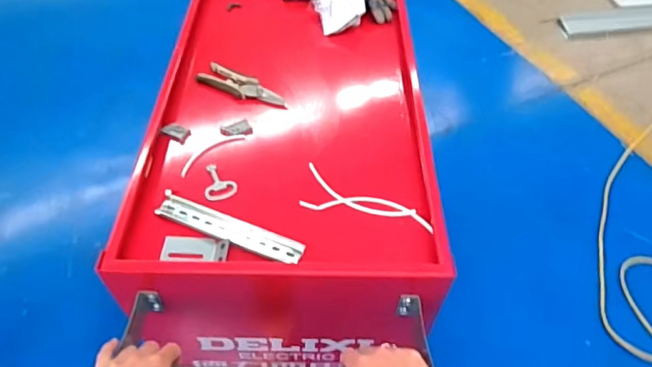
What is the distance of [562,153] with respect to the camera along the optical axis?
1.951 meters

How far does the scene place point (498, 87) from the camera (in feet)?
7.149

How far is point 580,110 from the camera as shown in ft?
6.737

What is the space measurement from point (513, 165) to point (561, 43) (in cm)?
80.4

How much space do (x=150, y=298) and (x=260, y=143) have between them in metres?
0.271

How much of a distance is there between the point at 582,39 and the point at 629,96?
15.61 inches

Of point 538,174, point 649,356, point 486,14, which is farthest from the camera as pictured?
point 486,14

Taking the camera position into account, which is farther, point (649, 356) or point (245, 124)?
point (649, 356)

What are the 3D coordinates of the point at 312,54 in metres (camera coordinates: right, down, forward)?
(-0.026, -0.246, 0.930)

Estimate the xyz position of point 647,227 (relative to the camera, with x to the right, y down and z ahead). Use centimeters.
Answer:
(111.8, 15.3, 168.4)

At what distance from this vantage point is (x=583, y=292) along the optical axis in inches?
62.47

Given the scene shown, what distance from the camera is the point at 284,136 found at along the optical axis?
2.463ft

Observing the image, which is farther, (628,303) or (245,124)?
(628,303)

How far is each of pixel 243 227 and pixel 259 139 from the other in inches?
6.34

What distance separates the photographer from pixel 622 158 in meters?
1.857

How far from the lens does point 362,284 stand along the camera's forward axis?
114.6 centimetres

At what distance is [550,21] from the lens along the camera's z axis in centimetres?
243.8

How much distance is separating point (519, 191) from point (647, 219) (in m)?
0.430

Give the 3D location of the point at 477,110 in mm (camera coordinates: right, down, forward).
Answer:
(675, -324, 2159)

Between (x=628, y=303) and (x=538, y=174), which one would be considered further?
(x=538, y=174)

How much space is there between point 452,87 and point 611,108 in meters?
0.652

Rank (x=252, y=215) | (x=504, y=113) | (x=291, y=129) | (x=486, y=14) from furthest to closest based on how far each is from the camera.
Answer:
(x=486, y=14) > (x=504, y=113) > (x=291, y=129) > (x=252, y=215)

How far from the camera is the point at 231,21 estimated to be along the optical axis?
3.165 ft
